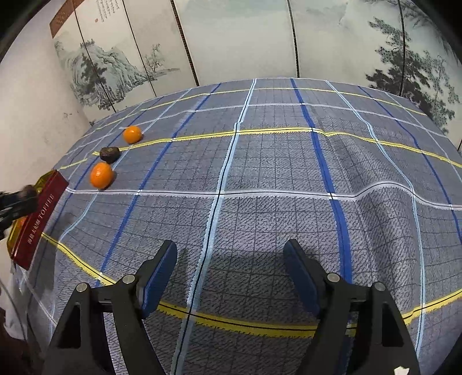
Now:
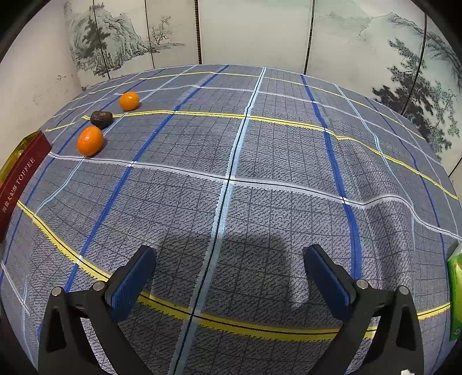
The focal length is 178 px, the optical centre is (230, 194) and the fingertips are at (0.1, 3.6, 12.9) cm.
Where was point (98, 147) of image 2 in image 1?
[109, 180]
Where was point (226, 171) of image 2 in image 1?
[217, 187]
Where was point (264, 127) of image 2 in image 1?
[253, 140]
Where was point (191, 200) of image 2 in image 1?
[187, 217]
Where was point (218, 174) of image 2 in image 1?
[210, 190]
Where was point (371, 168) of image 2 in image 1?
[361, 158]
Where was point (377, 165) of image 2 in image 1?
[367, 154]
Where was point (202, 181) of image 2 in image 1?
[196, 200]
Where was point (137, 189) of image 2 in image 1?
[143, 213]
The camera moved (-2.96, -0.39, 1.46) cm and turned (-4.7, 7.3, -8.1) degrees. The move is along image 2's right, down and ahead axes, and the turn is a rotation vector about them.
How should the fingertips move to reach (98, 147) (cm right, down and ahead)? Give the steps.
Match in image 1: (109, 180)
Lens distortion: too large to triangulate
Depth by eye ≈ 17.3 cm
Right of the camera ≈ -16.7 cm
Down from the camera ≈ -6.0 cm
Offset = (right, down, depth) - fingertips = (-16.7, -6.0, 17.3) - (0.1, 3.6, 12.9) = (-16.8, -9.6, 4.4) cm
Would the fingertips close on that exact spot? no
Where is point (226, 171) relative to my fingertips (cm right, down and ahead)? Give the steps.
Match in image 1: (217, 187)
Lens distortion: small
With the camera's turn undone = (217, 187) rotated by (4.7, -7.3, 8.1) degrees = (196, 169)
Parallax in x = 196 - 226 = -30 px
Pixels from centre = 196 - 230 = -34 px
Depth = (focal length * move right - pixels from centre * move ahead) / parallax = (178 * (-2.96) - (-34) * 1.46) / (-30) = (-526.88 - (-49.64)) / (-30) = -477.24 / (-30) = 15.9 cm
Right of the camera = (x - centre x) * depth / focal length = (226 - 230) * 15.9 / 178 = -0.4 cm
Down from the camera = (y - centre y) * depth / focal length = (171 - 194) * 15.9 / 178 = -2.1 cm
Offset = (right, down, depth) - fingertips = (-0.4, -2.1, 15.9) - (0.1, 3.6, 12.9) = (-0.5, -5.7, 3.0) cm
Would the fingertips close on that exact spot? no
